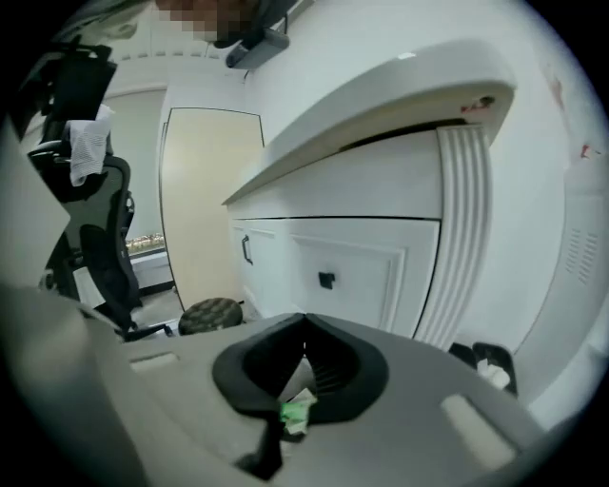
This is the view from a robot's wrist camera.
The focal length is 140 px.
If you measured straight from the door handle at (244,248) to the drawer knob at (325,280) with a ruler, what would you get, in inches?
17.9

Please report the distance between the lens and the surface at (410,197). In inches, please.
5.0

How far away does the door handle at (244,248) sit from the point where this was shot, in inches?
23.0

Camera distance of the drawer knob at (325,280), in inches?
9.5

Depth of the surface at (298,125) from the viewer, in inches?
6.1

